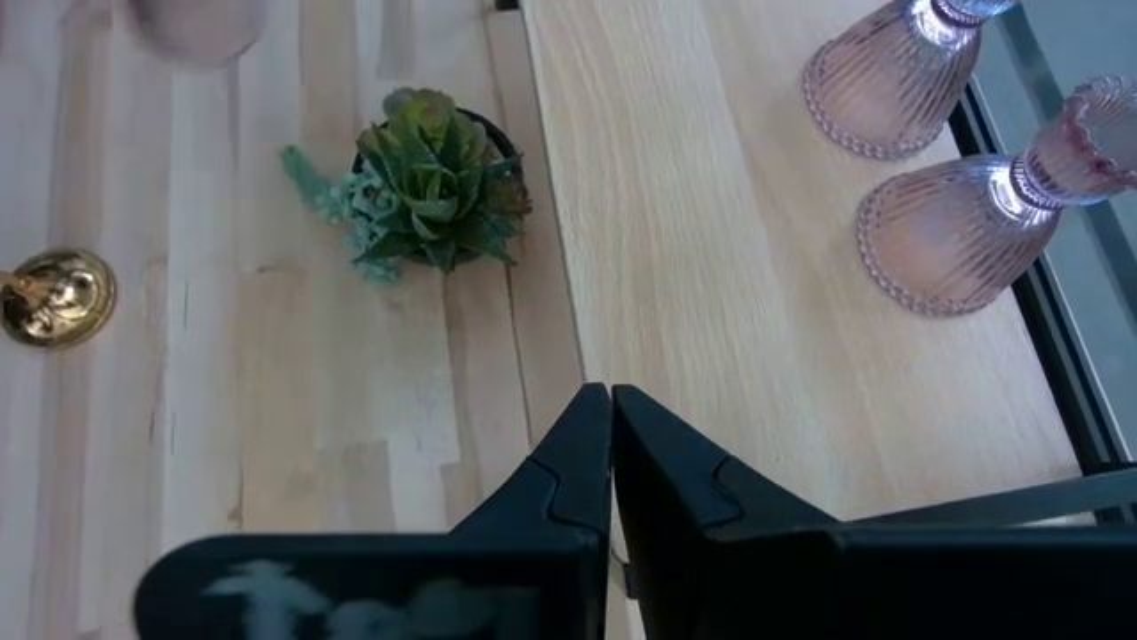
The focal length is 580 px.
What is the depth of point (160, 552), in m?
0.33
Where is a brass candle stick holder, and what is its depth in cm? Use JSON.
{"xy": [57, 292], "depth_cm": 35.6}
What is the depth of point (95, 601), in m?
0.32
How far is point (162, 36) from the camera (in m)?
0.42
